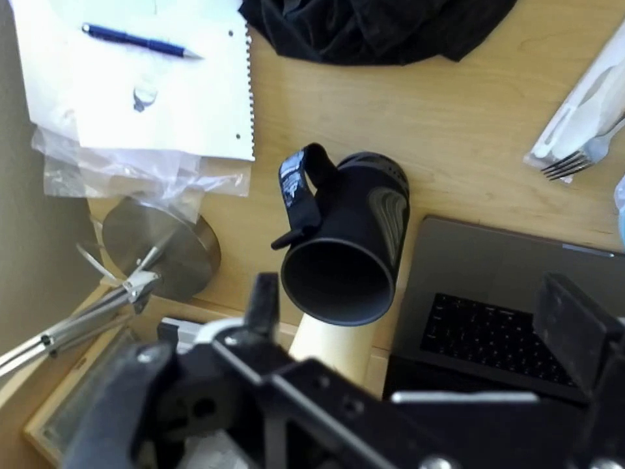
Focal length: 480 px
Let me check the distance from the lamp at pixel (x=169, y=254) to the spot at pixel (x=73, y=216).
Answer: about 22.0 inches
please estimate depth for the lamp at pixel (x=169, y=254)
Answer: about 26.6 inches
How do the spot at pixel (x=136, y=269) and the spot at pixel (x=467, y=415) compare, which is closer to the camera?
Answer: the spot at pixel (x=467, y=415)
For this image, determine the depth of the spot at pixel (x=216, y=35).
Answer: about 19.7 inches
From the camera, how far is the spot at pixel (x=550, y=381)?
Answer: about 25.2 inches
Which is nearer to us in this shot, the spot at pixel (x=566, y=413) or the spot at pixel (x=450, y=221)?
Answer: the spot at pixel (x=566, y=413)
